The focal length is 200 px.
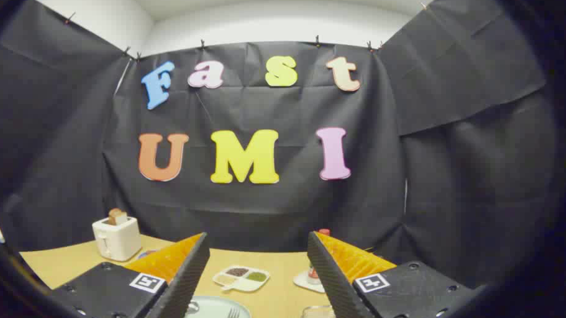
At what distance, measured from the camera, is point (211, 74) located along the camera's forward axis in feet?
3.37

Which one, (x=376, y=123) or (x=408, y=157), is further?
(x=376, y=123)

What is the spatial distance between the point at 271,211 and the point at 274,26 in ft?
4.90

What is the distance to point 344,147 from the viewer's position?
104.7cm

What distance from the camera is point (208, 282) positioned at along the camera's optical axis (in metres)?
0.47

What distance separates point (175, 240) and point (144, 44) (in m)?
1.94

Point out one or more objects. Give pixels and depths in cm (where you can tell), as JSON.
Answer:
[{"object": "divided white dish", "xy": [242, 277], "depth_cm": 53.0}, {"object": "white toaster", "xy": [116, 237], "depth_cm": 44.8}, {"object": "red-capped bottle", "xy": [313, 277]}]

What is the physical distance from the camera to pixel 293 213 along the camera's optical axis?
0.98 metres

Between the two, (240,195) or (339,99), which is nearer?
(240,195)

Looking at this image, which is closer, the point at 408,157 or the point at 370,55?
the point at 408,157

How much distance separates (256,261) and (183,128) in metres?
0.84

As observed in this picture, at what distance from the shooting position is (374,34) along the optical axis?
123.4 centimetres

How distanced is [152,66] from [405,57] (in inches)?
64.45

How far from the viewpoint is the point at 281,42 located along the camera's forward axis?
3.660ft

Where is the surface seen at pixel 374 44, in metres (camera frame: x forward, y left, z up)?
(1.204, -0.774, 1.029)

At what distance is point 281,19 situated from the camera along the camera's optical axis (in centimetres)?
123.0

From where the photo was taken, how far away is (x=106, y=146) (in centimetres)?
83.6

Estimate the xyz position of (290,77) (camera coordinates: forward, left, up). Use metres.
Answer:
(1.088, -0.054, 0.550)
